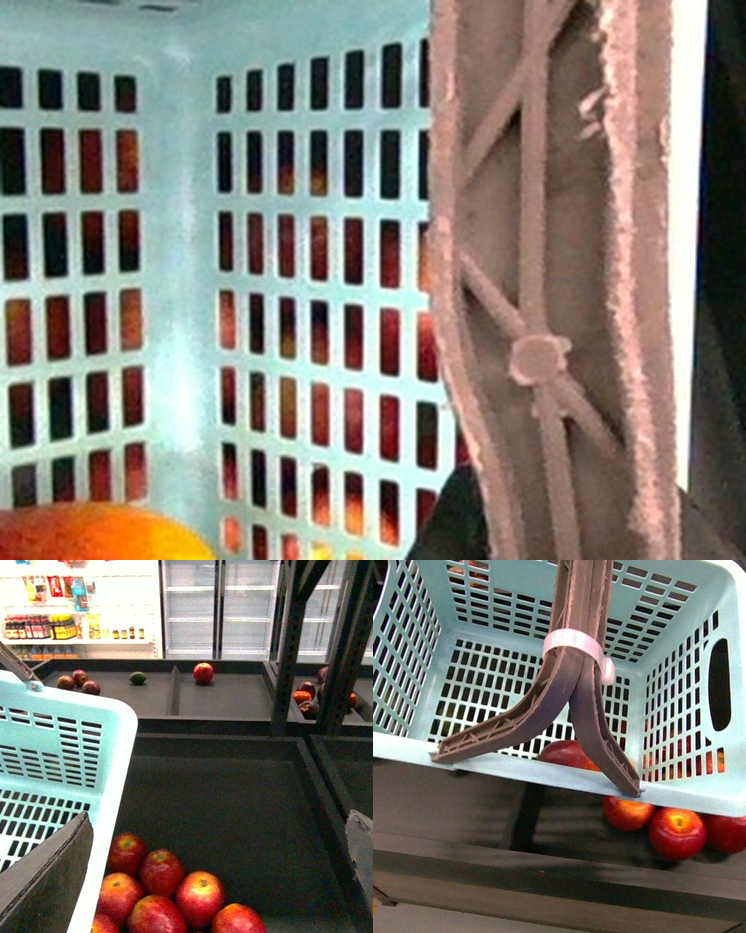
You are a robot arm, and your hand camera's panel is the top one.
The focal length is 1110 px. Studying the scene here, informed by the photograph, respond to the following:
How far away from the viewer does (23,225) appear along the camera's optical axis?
0.356m

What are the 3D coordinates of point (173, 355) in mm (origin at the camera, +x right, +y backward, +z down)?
(-67, -381, 26)

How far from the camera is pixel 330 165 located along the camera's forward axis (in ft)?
1.073

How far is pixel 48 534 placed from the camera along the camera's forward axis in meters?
0.327

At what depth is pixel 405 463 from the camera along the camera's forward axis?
316 millimetres

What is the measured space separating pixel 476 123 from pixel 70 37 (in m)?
0.306

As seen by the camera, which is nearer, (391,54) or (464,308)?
(464,308)

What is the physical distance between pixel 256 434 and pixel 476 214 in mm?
299

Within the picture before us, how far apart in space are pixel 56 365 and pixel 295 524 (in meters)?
0.092

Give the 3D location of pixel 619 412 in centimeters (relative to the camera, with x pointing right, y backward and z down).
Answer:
(1.6, -7.3, 0.9)

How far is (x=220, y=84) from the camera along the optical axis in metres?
0.365

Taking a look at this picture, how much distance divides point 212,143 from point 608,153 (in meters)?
0.309

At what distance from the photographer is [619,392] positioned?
0.072 metres

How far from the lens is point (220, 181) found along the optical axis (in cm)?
37.2

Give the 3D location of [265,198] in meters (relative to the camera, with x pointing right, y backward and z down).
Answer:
(-0.034, -0.355, -0.026)

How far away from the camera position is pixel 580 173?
0.245ft

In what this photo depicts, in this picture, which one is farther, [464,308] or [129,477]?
[129,477]

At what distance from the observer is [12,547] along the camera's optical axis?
319 mm

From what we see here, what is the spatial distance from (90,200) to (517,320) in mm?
312
